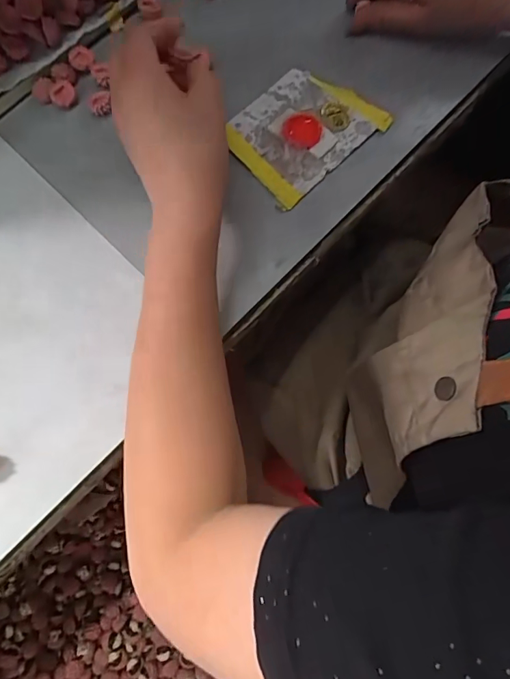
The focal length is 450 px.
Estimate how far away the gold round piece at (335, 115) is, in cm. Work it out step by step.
Edges: (333, 101), (333, 132)
Physical span ≈ 2.5 cm
Span in pixels = 132 - 101 = 31 px
Distance from the camera = focal length × physical span / span in pixels = 450 × 2.5 / 31 = 36.3 cm
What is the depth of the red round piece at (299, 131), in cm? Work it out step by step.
Edges: (281, 130), (322, 130)
Physical span ≈ 3.2 cm
Span in pixels = 322 - 281 = 41 px
Distance from the camera = focal length × physical span / span in pixels = 450 × 3.2 / 41 = 35.1 cm
